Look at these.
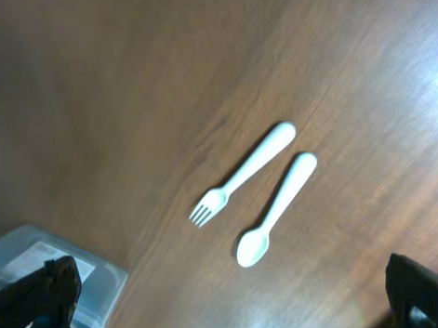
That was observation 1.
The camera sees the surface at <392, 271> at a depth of 3.6 inches.
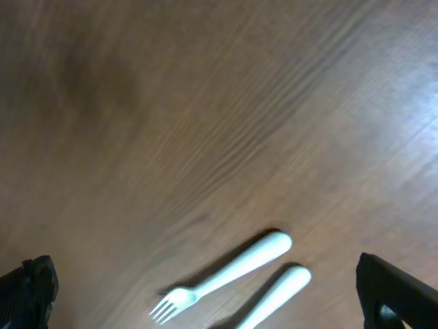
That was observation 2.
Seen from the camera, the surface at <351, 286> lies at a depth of 10.8 inches.
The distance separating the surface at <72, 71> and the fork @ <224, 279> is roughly 8.5 inches.
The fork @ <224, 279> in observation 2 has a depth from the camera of 10.6 inches.
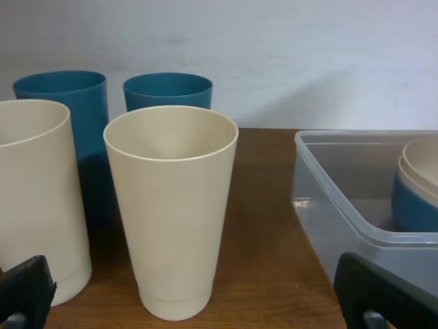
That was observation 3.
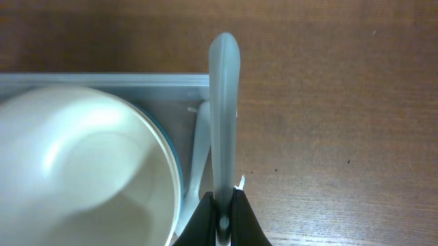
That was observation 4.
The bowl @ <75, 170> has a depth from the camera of 8.9 inches.
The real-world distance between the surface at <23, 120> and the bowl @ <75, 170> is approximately 2.7 inches.
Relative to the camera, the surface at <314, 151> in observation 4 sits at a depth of 9.9 inches.
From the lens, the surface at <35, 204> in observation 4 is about 8.1 inches away.
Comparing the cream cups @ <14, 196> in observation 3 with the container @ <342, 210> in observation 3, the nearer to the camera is the cream cups.
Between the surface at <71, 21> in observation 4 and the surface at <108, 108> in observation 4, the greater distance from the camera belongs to the surface at <71, 21> in observation 4.
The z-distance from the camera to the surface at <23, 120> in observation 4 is 7.1 inches.
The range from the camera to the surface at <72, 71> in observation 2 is 8.4 inches.
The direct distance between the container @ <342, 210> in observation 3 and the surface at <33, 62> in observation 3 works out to 23.5 inches.
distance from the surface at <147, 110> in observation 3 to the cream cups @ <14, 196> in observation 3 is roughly 4.4 inches
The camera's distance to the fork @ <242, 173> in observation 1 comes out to 13.0 inches.
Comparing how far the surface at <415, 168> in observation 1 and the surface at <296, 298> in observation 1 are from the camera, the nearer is the surface at <415, 168> in observation 1.
